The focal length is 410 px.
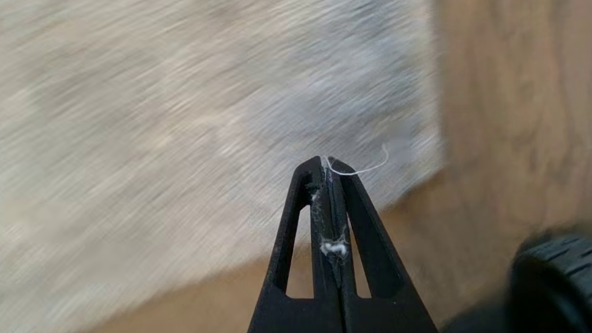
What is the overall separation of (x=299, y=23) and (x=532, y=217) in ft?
1.161

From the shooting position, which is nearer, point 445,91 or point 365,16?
point 365,16

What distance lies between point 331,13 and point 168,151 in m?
0.140

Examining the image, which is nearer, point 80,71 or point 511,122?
point 80,71

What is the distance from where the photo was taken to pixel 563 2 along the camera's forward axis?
1.062 feet

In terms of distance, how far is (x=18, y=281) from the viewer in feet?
0.997

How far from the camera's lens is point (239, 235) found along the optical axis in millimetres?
333

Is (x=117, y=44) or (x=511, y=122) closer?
(x=117, y=44)

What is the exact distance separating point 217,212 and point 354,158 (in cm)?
11.4

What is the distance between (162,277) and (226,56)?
190 millimetres

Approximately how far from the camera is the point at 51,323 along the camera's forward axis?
1.094 ft

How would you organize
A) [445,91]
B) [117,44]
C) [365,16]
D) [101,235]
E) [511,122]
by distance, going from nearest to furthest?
[117,44], [365,16], [101,235], [445,91], [511,122]

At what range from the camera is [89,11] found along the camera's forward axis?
0.230 metres

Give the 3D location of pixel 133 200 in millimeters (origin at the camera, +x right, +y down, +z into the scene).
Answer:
(-117, 25, 295)

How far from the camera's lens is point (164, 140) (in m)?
0.279

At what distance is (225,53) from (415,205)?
0.233m

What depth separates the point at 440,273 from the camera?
18.30 inches

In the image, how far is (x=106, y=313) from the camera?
0.344 m

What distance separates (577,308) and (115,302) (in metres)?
0.420

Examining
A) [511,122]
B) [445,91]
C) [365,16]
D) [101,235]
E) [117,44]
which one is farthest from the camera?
[511,122]

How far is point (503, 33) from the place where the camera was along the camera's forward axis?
0.323 m

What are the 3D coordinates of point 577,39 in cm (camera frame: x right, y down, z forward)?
(22.8, -10.3, 34.6)

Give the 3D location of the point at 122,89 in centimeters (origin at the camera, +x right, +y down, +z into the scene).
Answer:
(-10.6, -4.7, 25.5)
